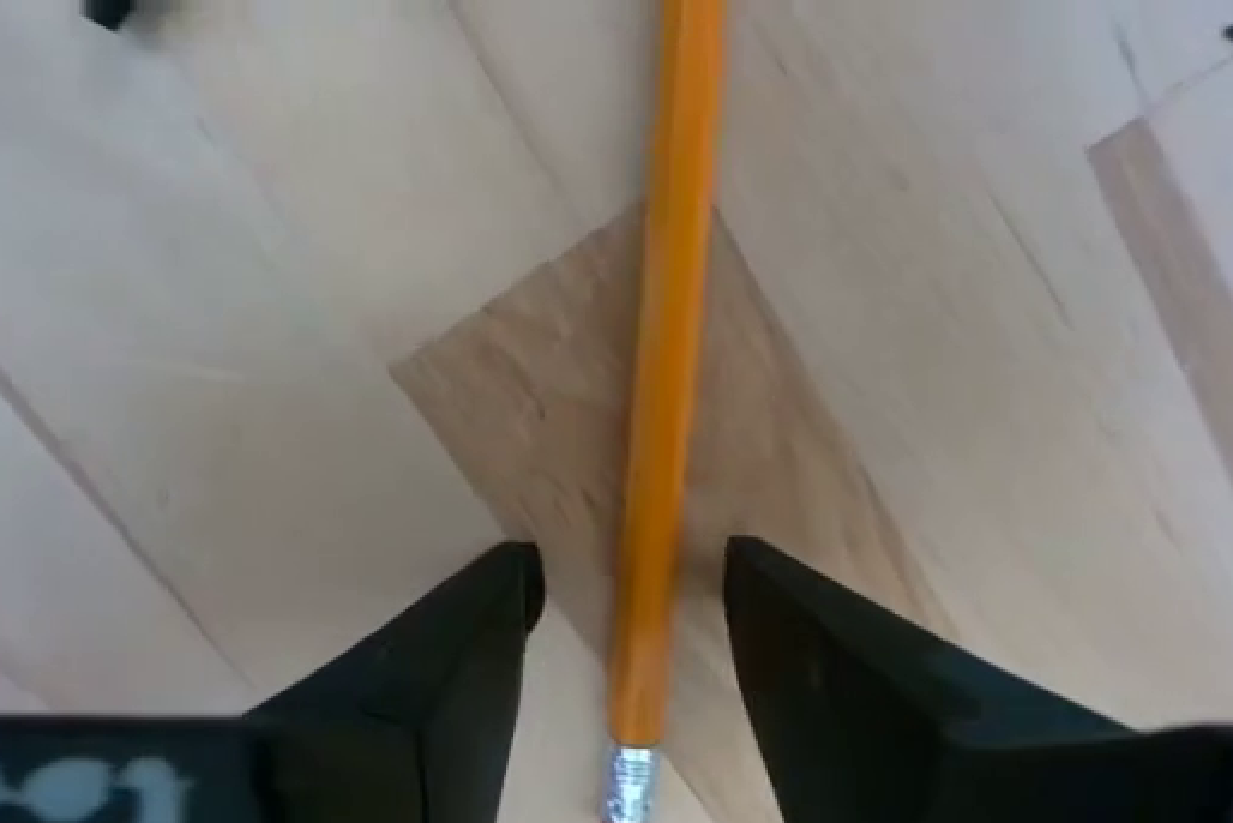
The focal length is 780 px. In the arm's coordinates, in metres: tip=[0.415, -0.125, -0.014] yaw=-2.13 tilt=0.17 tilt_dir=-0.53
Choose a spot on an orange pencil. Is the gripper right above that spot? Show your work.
Orange pencil: at (658, 411)
Spot straight below the gripper: (626, 575)
Error right in the image: about 0.003 m
Error up in the image: about 0.025 m
Image right, in the arm's axes = (cos(yaw), sin(yaw)) = (cos(-2.13), sin(-2.13)) = (-0.531, -0.848)
Image up, in the arm's axes = (-sin(yaw), cos(yaw)) = (0.848, -0.531)
Move = error right * image right + error up * image up = 0.003 * (-0.531, -0.848) + 0.025 * (0.848, -0.531) = (0.020, -0.016) m
Goal = tip + move = (0.415, -0.125) + (0.020, -0.016) = (0.435, -0.141) m
Distance to move = sqrt(0.020^2 + (-0.016)^2) = 0.026 m
Lined up (within 0.02 m)? 0.026 >= 0.02, so no
